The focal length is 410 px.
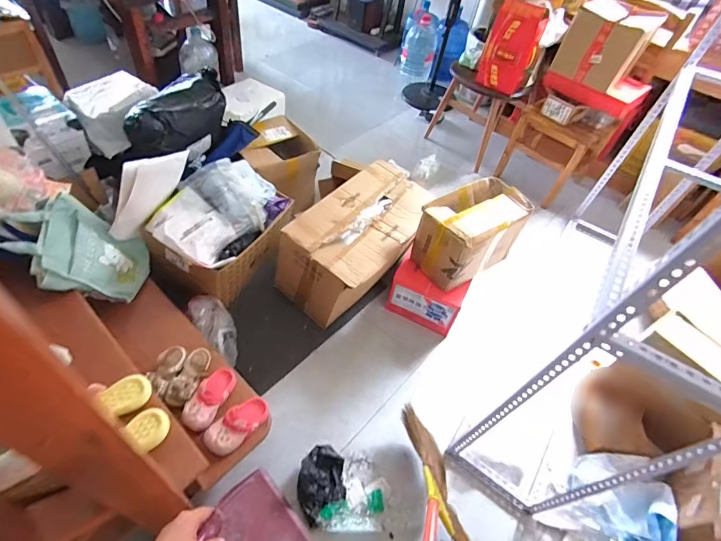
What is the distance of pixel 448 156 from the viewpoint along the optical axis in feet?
8.935

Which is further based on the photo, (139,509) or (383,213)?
(383,213)

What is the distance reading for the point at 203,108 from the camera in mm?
1675

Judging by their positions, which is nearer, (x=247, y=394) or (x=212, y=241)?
(x=247, y=394)

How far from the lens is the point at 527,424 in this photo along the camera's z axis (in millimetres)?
1540

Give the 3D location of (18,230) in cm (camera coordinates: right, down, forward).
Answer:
(-109.3, -12.8, 121.7)

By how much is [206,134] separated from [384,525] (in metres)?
1.656

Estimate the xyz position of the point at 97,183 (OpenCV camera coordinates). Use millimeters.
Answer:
(-1215, -403, 1786)

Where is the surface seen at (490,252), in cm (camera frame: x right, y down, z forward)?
(48.7, -7.0, 160.4)

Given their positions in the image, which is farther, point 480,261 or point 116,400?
point 480,261

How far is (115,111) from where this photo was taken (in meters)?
1.674

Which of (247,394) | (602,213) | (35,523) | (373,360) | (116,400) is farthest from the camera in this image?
(602,213)

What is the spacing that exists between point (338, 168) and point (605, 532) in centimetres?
174.7

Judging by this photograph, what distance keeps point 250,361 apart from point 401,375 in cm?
59.9

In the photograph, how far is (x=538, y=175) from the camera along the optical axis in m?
2.461

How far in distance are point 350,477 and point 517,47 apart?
2114mm

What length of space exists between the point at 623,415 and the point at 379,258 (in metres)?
1.017

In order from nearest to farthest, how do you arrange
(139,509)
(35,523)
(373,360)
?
(35,523)
(139,509)
(373,360)

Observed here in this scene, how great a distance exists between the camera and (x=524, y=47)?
213.1 cm

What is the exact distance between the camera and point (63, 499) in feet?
2.184

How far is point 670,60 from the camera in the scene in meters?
2.040

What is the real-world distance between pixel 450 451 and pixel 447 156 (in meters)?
1.877

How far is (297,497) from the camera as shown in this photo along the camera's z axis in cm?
128.9
